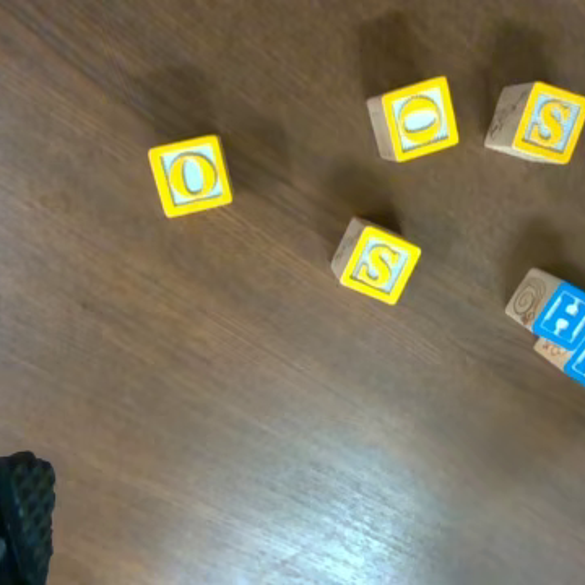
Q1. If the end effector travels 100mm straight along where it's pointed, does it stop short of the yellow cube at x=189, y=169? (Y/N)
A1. Y

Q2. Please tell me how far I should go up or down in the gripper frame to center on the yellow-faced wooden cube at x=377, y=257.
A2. 23mm down

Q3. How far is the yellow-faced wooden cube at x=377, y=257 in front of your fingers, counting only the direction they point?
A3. 161mm

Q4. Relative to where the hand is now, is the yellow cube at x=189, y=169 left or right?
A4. left

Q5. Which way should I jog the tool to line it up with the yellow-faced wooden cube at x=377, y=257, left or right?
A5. right

